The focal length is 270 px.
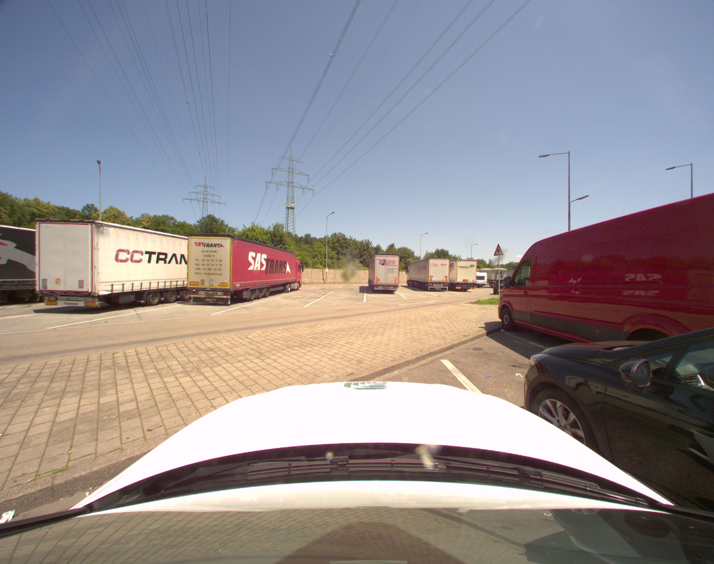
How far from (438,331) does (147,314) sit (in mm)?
12596

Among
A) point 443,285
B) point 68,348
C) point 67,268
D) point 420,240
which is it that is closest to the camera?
point 68,348

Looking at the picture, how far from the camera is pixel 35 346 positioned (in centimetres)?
637

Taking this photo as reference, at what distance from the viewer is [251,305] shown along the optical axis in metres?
15.7

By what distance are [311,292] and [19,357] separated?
21.9 metres

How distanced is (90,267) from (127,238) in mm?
2108

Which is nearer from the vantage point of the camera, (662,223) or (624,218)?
(662,223)

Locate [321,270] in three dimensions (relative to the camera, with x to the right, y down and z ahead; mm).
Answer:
(-7362, -1885, 48582)

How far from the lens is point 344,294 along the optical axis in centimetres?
2468

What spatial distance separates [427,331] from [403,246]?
67.6 metres

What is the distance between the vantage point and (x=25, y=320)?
33.3 ft

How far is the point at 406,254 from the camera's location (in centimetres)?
7090

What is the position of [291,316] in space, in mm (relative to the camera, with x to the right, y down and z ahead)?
(-2965, 1503, 11216)

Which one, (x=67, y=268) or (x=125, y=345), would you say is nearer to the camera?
(x=125, y=345)

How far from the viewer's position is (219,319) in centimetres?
1071

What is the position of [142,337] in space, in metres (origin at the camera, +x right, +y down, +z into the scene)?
(-5.89, 1.51, 7.17)

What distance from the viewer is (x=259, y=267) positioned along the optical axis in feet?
62.2

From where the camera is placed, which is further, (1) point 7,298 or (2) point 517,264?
(1) point 7,298

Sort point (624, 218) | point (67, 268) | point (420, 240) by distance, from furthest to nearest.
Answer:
1. point (420, 240)
2. point (67, 268)
3. point (624, 218)

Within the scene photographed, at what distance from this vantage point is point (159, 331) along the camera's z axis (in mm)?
8049

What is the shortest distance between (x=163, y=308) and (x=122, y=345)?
9026 mm

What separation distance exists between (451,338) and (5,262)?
830 inches

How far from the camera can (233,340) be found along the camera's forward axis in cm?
616
